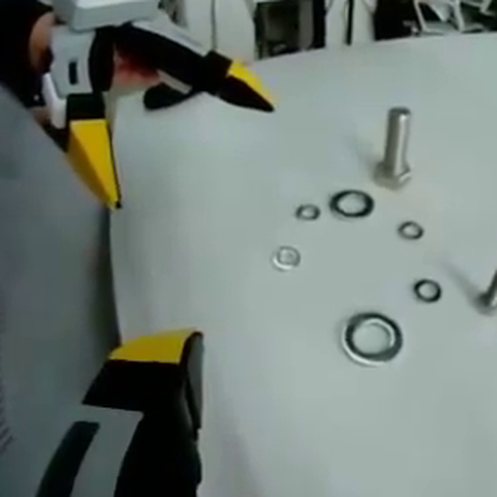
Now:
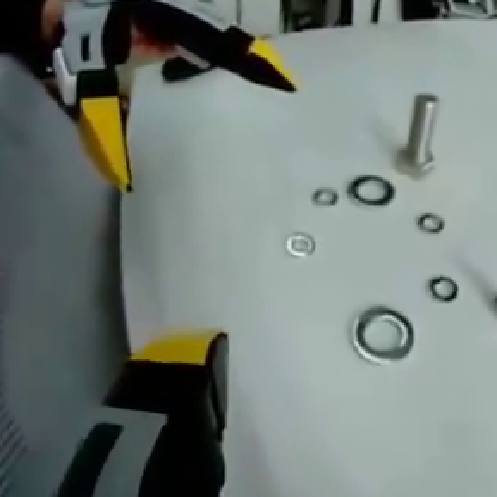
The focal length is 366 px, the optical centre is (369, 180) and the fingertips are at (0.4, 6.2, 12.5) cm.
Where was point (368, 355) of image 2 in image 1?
[358, 357]
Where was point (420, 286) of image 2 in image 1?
[404, 289]
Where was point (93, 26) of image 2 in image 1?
[80, 52]
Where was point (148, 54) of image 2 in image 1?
[131, 81]
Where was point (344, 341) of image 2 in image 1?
[334, 345]
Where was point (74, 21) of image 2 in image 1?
[62, 47]
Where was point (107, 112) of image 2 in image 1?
[96, 133]
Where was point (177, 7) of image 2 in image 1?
[159, 34]
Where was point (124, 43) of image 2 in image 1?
[108, 70]
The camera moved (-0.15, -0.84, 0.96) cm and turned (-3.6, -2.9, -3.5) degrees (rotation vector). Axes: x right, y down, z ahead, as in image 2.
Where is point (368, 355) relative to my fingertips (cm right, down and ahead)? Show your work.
In image 1: (358, 357)
Lens distortion: significant, but it mostly cancels in the depth
Without the rotation = (358, 357) rotated by (3.6, 2.9, 3.5) degrees = (367, 329)
Parallax in y = 329 - 355 = -26 px
Pixels from centre = 329 - 180 = 149 px
Depth = (focal length · move down - pixels from centre · move ahead) / parallax = (366 · (-0.84) - 149 · 0.96) / (-26) = (-307.44 - 143.04) / (-26) = -450.48 / (-26) = 17.3 cm
Right of the camera ≈ 0.0 cm
Down from the camera ≈ 9.0 cm
From the fingertips = (right, down, depth) - fingertips = (0.0, 9.0, 17.3) - (0.4, 6.2, 12.5) = (-0.4, 2.8, 4.8) cm
Between the fingers? no
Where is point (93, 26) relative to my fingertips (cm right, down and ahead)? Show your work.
In image 1: (80, 52)
Lens distortion: too large to triangulate
Estimated depth ≈ 14.8 cm
Right of the camera ≈ -15.4 cm
Down from the camera ≈ -8.6 cm
From the fingertips = (right, down, depth) - fingertips = (-15.4, -8.6, 14.8) - (0.4, 6.2, 12.5) = (-15.8, -14.8, 2.3) cm
Between the fingers? no
